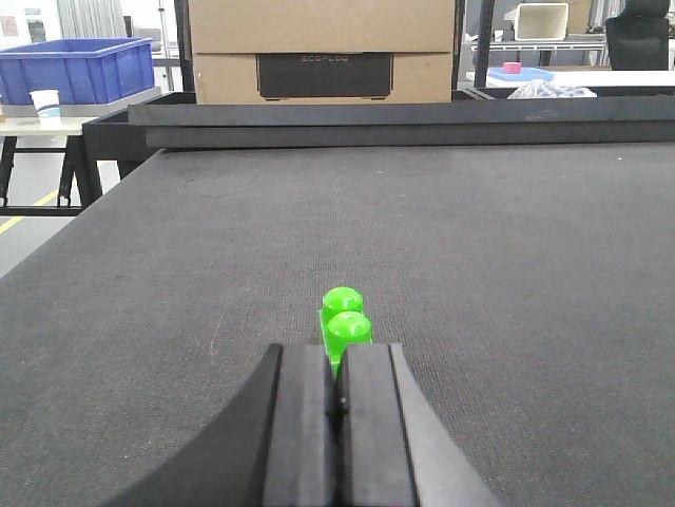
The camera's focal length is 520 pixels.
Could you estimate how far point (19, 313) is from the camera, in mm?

458 millimetres

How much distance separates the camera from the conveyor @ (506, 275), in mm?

496 millimetres

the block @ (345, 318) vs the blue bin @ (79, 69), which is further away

the blue bin

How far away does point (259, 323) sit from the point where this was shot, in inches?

16.9 inches

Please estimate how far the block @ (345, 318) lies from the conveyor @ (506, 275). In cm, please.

20.5 centimetres

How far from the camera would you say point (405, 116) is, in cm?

96.2 centimetres

